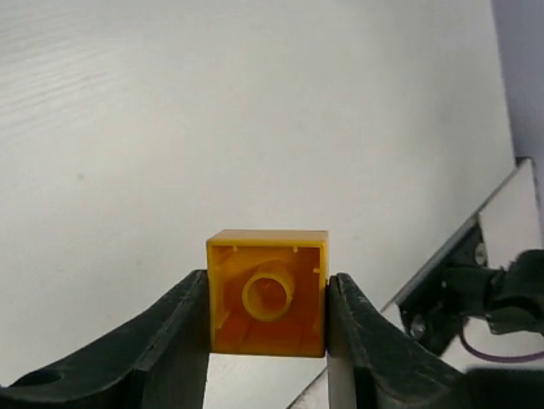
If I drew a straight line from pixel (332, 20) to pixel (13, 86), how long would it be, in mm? Estimated: 282 mm.
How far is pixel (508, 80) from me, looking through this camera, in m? The depth is 0.743 m.
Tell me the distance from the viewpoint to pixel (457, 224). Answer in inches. Roughly 25.1 in.
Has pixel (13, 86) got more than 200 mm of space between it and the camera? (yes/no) Yes
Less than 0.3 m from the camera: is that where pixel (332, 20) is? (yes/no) No
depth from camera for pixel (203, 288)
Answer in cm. Depth: 13.2 cm.
